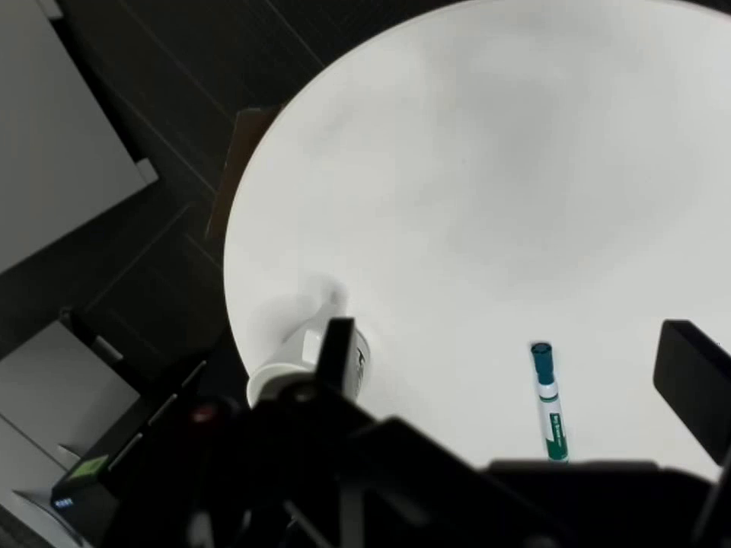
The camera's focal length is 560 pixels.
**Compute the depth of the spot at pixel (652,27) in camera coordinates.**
approximately 33.9 centimeters

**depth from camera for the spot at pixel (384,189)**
approximately 45.3 centimeters

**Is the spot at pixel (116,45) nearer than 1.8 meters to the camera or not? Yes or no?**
yes

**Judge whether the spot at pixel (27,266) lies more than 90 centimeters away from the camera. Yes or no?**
yes

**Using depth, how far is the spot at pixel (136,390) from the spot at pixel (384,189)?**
approximately 144.3 centimeters

